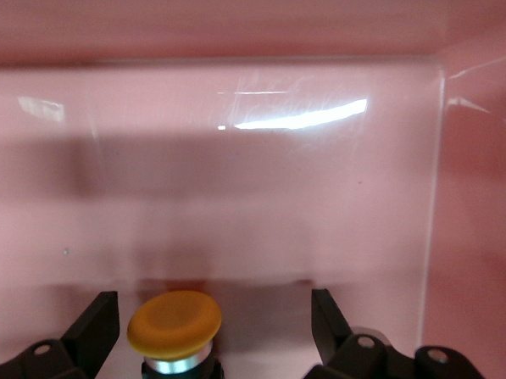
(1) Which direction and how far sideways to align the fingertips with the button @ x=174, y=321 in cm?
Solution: left 1.6 cm
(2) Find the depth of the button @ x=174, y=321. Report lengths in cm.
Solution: 13.8 cm
